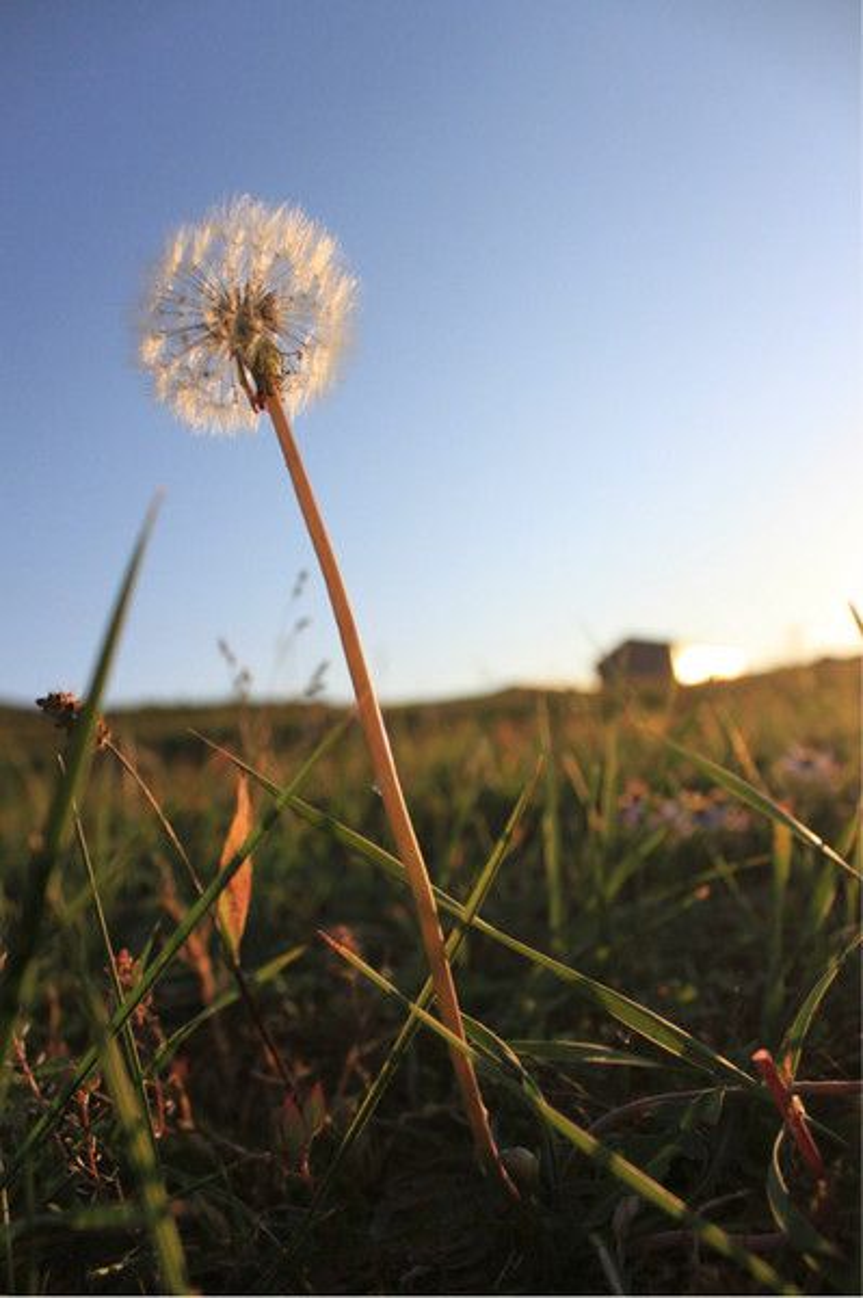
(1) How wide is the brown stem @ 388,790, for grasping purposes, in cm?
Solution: 0.4 centimeters.
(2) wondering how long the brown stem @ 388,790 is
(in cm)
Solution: 16.0 centimeters.
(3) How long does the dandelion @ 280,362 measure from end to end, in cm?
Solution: 21.1 centimeters.
